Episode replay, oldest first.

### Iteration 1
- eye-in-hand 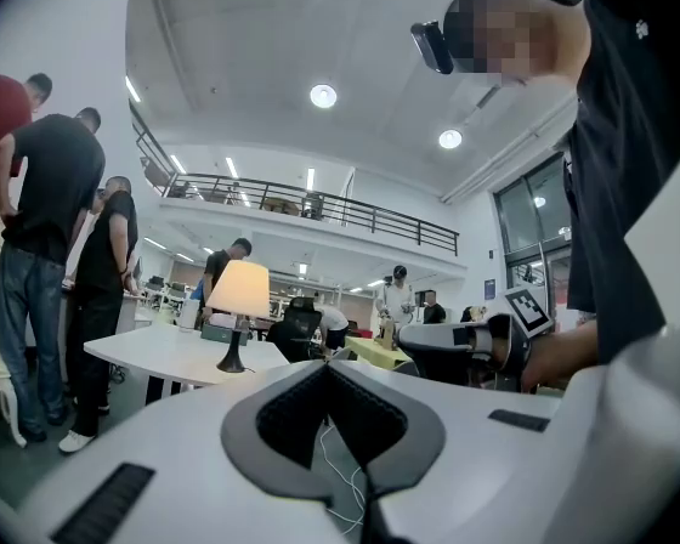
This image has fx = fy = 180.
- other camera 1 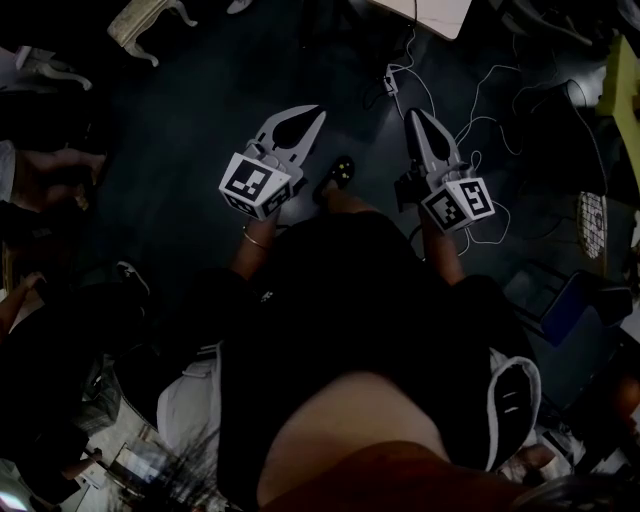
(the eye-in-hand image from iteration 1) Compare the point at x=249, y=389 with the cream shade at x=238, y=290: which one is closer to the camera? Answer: the point at x=249, y=389

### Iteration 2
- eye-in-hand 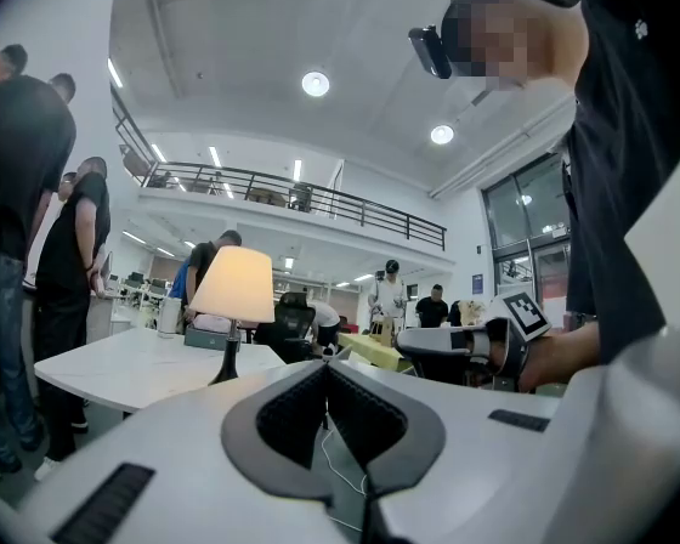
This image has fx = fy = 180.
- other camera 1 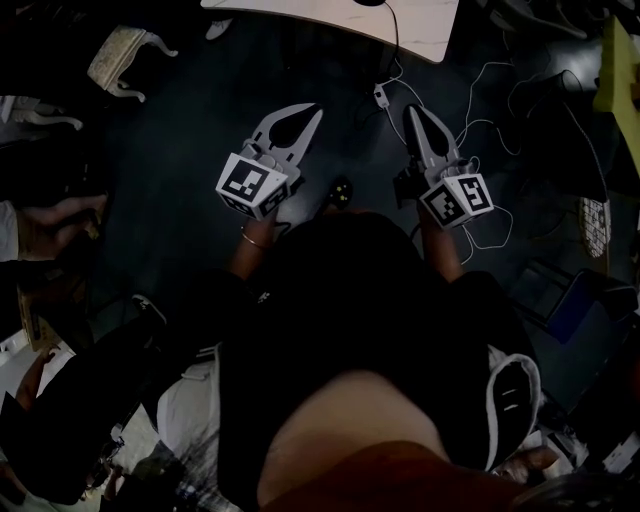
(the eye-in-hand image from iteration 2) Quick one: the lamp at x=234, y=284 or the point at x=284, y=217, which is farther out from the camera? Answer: the point at x=284, y=217

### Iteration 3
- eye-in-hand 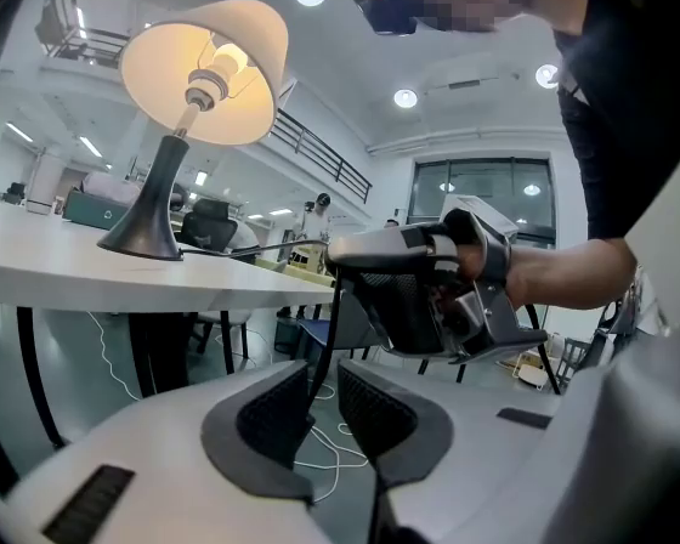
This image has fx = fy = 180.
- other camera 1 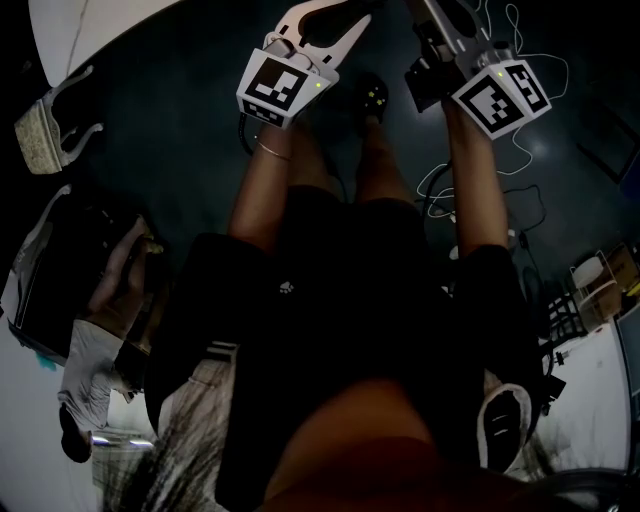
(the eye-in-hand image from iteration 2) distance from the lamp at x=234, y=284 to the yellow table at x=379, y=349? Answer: 137 cm
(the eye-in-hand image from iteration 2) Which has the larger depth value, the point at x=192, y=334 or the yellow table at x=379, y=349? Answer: the yellow table at x=379, y=349
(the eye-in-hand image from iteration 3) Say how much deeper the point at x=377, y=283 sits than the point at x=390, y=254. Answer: 3 cm
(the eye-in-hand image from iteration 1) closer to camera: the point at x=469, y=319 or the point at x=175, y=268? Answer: the point at x=469, y=319
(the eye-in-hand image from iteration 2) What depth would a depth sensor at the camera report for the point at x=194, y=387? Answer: 32 cm
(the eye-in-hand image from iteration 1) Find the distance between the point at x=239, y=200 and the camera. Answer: 363 cm
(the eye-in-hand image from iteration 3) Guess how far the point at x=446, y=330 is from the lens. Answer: 14 cm
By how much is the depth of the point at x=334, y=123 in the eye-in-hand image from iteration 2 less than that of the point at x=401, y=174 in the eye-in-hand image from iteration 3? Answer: 89 cm
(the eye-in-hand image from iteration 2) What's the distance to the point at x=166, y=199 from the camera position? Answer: 269 cm
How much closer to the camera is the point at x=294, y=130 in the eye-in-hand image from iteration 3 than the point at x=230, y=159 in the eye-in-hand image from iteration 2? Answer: 102 cm
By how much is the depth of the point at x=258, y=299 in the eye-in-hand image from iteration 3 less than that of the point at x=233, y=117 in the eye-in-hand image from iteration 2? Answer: 307 cm
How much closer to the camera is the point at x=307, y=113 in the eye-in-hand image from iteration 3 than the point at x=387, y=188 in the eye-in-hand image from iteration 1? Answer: 129 cm
